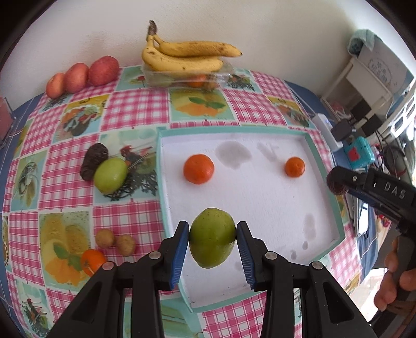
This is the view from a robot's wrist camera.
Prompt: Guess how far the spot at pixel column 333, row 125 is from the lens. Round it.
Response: 16 in

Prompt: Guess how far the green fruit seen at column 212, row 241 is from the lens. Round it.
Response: 4 in

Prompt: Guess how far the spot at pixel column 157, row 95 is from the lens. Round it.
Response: 11 in

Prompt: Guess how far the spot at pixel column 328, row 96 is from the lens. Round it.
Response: 18 in

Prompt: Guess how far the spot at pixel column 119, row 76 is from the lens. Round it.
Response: 11 in

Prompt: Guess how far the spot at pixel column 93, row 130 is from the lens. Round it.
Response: 8 in

